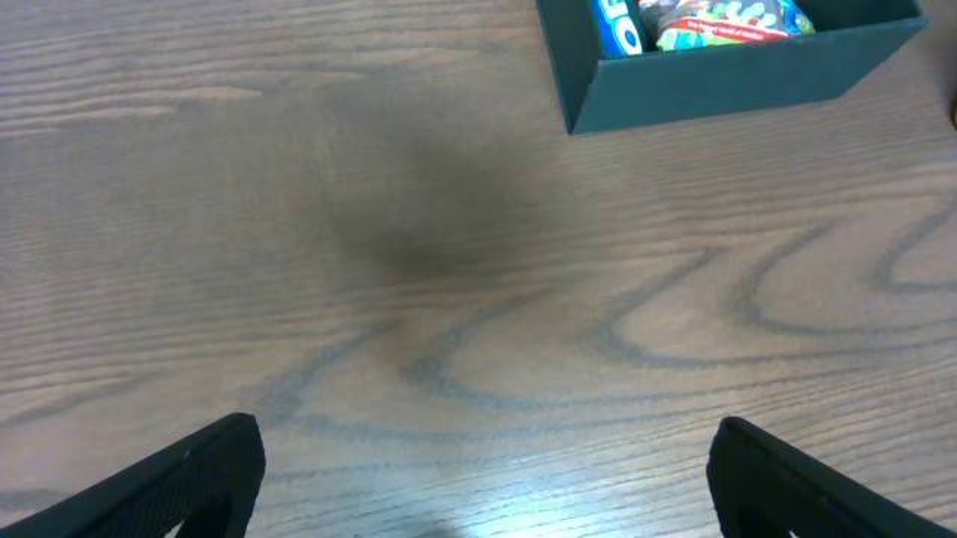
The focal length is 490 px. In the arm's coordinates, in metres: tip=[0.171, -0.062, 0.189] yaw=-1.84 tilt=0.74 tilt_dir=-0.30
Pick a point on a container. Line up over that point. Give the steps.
Container: pixel (718, 90)
Spot straight below the gripper: (468, 420)
Gap right in the picture ≈ 0.159 m
Gap up in the picture ≈ 0.210 m
Picture right, in the arm's axes = (cos(yaw), sin(yaw)) = (cos(-1.84), sin(-1.84)) = (-0.266, -0.964)
Picture up, in the arm's axes = (-sin(yaw), cos(yaw)) = (0.964, -0.266)
Move = gap right · picture right + gap up · picture up = 0.159 · (-0.266, -0.964) + 0.210 · (0.964, -0.266) = (0.160, -0.209) m
Goal = tip + move = (0.171, -0.062) + (0.160, -0.209) = (0.331, -0.271) m
Distance to move = √(0.160² + (-0.209)²) = 0.263 m
Lined up already (within 0.02 m)? 0.263 ≥ 0.02, so no
